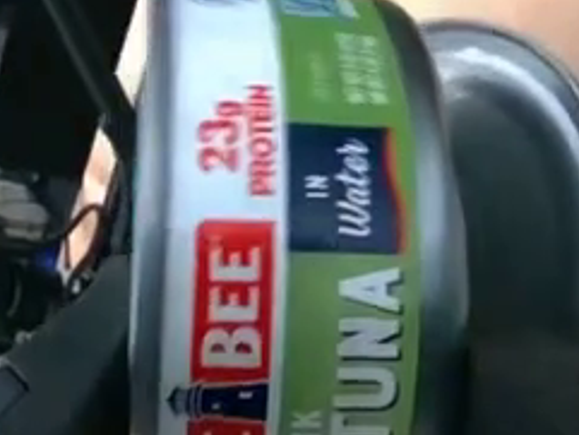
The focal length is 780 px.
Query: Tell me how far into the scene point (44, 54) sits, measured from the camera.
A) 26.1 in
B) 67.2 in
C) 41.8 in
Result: B
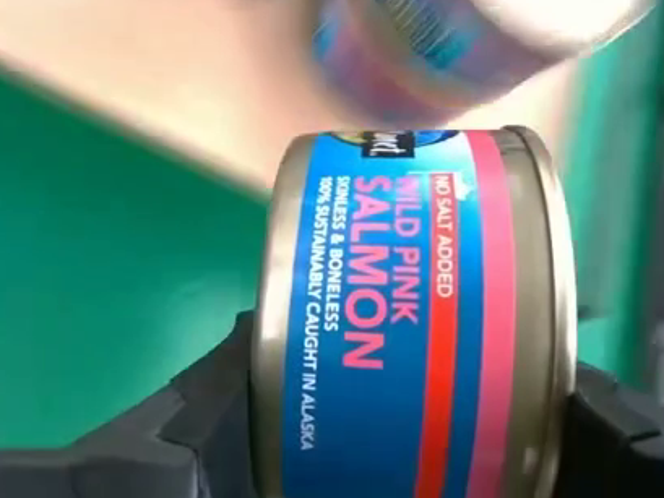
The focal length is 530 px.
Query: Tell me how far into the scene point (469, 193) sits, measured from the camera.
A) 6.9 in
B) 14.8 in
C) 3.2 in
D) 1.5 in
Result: C
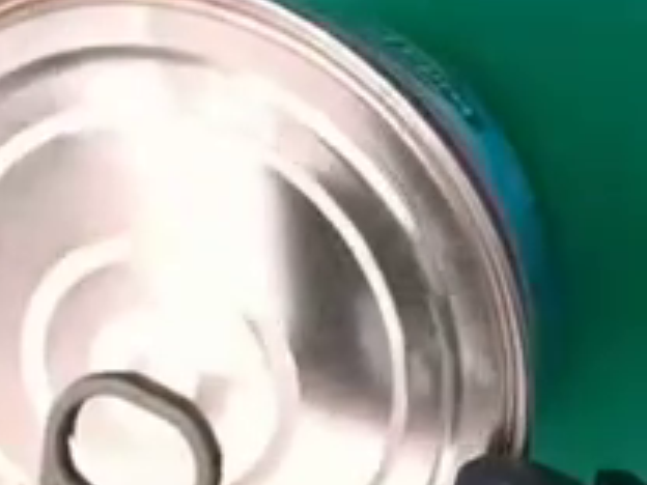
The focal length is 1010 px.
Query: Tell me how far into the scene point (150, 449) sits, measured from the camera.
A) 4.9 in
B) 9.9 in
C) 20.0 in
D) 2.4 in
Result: A
